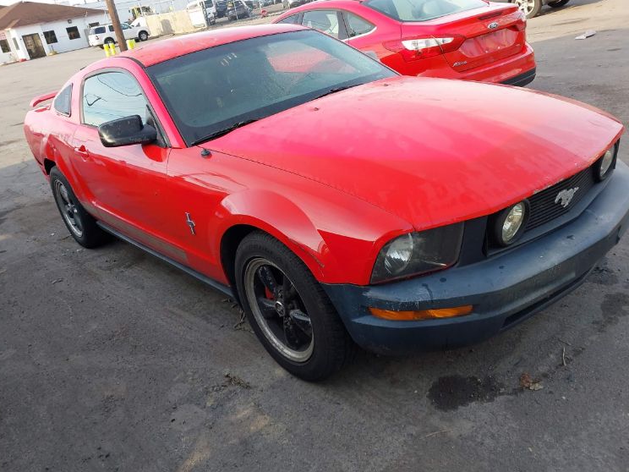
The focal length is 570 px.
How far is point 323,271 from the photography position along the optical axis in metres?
2.27

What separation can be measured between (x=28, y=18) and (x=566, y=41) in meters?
55.5

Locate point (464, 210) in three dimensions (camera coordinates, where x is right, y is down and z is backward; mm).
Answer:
(556, -96, -2090)

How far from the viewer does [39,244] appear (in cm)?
532

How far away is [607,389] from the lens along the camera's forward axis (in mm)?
2375

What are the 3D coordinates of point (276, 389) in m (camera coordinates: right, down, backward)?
(-0.18, 0.75, -2.79)

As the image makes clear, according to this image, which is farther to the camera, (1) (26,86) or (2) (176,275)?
(1) (26,86)

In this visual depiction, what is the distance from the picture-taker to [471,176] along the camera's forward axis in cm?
219

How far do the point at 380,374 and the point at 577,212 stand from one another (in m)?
1.17

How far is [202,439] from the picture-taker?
2563mm

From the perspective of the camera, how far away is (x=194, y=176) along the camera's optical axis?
9.44 ft

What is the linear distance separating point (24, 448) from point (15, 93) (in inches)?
829

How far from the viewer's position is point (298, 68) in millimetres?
3502

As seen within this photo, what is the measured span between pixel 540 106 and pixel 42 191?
20.4 ft

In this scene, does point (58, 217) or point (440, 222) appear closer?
point (440, 222)

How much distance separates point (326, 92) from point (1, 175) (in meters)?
6.72

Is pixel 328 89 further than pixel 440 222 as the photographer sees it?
Yes

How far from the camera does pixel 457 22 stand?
5.69 metres

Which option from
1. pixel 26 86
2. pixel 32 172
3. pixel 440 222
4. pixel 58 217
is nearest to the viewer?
pixel 440 222

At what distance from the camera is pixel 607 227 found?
2.42 metres

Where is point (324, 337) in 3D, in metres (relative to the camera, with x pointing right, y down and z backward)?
(0.04, 0.43, -2.45)

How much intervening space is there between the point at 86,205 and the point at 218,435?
8.45ft

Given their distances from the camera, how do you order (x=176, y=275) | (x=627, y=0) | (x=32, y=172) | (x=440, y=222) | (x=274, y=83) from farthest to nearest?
(x=627, y=0) > (x=32, y=172) > (x=176, y=275) > (x=274, y=83) > (x=440, y=222)
